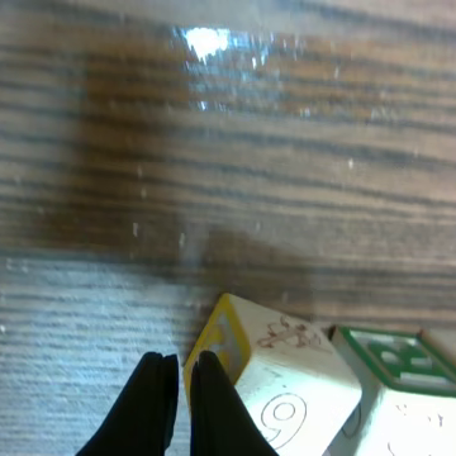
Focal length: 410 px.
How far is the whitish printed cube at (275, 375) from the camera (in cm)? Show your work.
Actual size ≈ 4.1 cm
Endpoints: (205, 328), (344, 421)
Apparent size = √((344 - 205)² + (421 - 328)²) = 167 px
Distance from the camera = focal length · actual size / apparent size = 410 · 4.1 / 167 = 10.1 cm
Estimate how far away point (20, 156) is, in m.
0.10
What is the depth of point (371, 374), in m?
0.10
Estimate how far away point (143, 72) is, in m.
0.10
